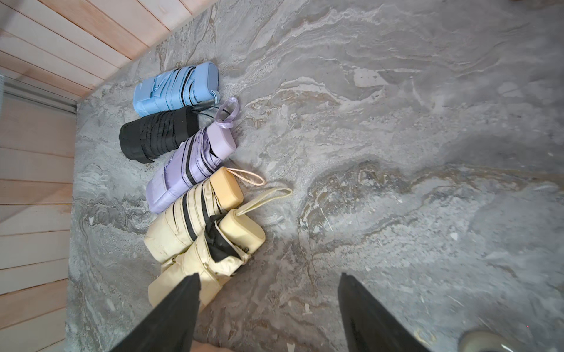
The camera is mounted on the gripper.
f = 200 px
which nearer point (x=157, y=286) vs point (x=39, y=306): Point (x=157, y=286)
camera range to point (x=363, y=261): 20 cm
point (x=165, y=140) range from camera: 32 cm
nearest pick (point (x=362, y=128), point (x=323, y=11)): Point (x=362, y=128)
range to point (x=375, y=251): 19 cm
